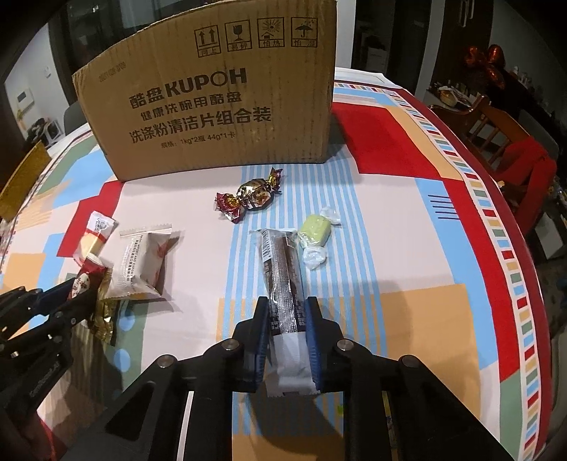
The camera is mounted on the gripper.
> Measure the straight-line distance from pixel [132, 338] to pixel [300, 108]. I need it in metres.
About 0.208m
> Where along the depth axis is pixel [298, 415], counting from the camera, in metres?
About 0.094m
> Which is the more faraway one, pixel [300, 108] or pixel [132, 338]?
Pixel [300, 108]
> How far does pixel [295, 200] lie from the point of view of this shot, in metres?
About 0.173m
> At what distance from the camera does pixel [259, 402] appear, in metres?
About 0.099m
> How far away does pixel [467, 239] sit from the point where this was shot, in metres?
About 0.150m
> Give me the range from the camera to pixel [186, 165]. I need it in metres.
About 0.186m
